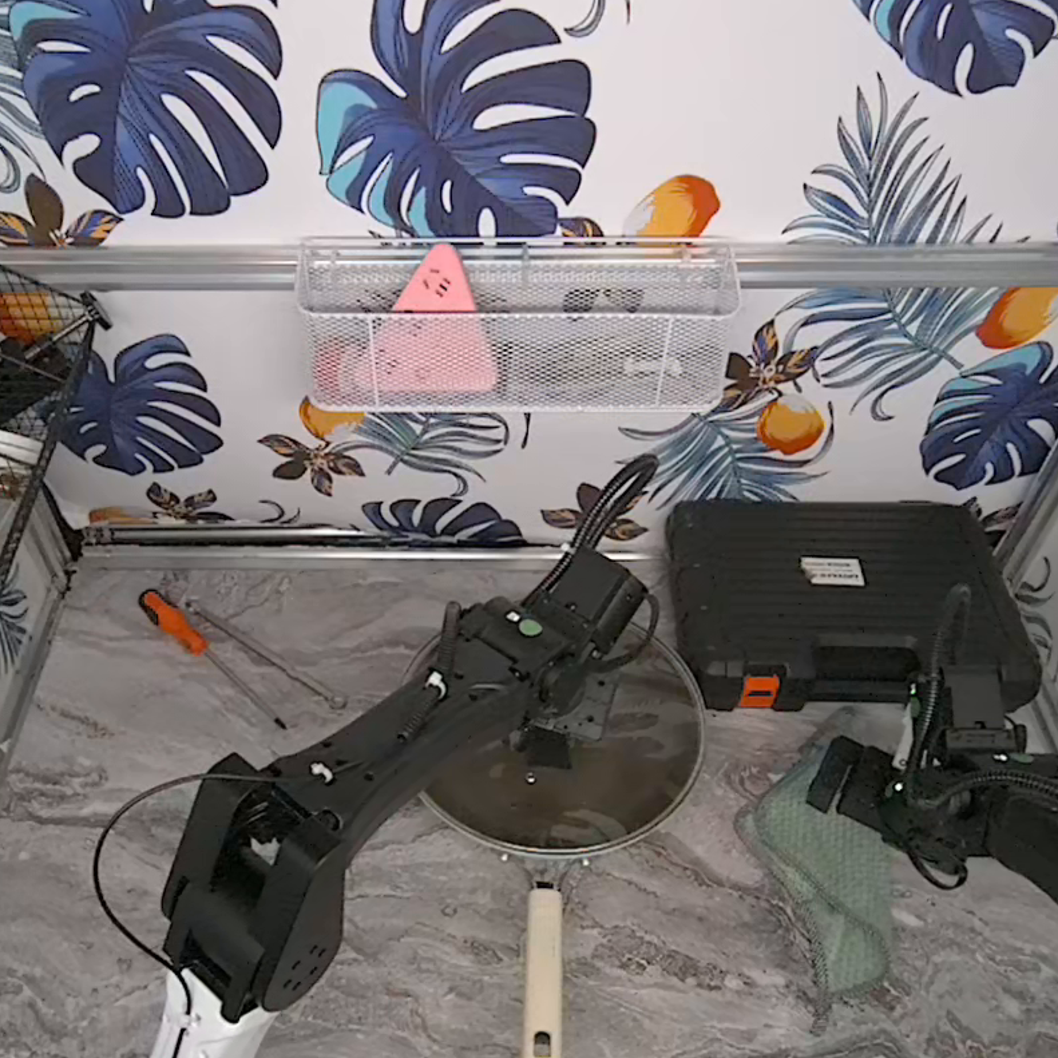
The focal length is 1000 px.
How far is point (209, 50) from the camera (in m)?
0.810
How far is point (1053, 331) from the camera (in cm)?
103.0
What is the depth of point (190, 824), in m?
0.563
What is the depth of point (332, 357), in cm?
90.0
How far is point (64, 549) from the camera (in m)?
1.248
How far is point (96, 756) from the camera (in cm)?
106.0
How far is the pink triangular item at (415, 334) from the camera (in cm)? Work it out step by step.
Real span ≈ 10.7 cm
Opposite edges: (415, 273), (415, 395)
Apparent span = 395 - 273 = 122 px
Distance from the camera = focal length * real span / apparent span = 1000 * 10.7 / 122 = 87.7 cm
